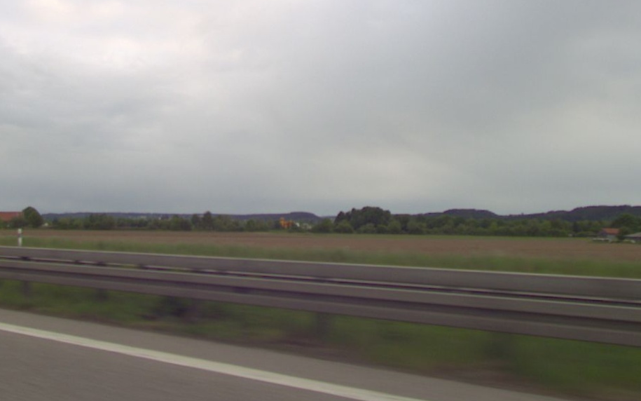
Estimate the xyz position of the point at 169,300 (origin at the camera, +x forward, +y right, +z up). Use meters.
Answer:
(9.90, -2.19, -1.40)

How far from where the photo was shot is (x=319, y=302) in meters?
7.66

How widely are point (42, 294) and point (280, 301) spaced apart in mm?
5757

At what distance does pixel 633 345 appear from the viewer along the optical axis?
19.6 feet

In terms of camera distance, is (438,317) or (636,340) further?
(438,317)

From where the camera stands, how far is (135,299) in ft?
35.0

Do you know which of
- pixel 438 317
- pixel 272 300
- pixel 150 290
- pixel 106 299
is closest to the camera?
pixel 438 317

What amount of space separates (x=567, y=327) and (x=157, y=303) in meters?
6.72

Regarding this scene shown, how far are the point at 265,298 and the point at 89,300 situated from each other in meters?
4.37

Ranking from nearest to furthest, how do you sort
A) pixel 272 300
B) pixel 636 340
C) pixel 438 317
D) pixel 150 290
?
pixel 636 340 < pixel 438 317 < pixel 272 300 < pixel 150 290

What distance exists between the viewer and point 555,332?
20.7 feet

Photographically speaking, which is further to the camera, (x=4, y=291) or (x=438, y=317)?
(x=4, y=291)

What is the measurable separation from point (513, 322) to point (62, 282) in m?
6.63

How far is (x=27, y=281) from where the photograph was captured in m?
10.7

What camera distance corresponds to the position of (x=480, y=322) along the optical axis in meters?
6.66

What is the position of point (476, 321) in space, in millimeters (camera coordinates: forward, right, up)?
(6684, 1392, -1075)

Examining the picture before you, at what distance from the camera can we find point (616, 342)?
607 centimetres

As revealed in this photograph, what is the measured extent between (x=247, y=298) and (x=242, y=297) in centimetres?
20

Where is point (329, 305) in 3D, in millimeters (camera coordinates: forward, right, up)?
(7567, 76, -1083)

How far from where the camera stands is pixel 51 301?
11033 millimetres

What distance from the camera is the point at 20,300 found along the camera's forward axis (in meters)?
10.6

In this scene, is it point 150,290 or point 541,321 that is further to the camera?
point 150,290

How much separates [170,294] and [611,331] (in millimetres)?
5072
